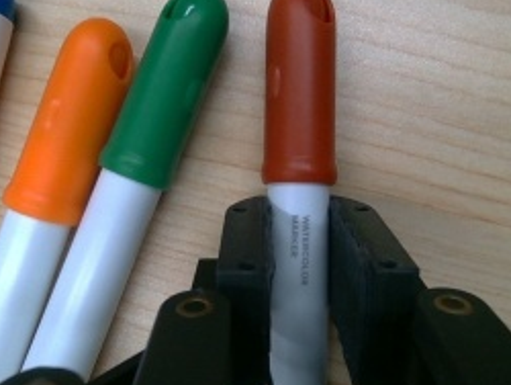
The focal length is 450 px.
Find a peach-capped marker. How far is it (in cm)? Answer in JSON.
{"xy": [48, 193], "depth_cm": 9.9}
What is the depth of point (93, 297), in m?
0.100
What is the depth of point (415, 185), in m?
0.113
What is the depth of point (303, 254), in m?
0.084
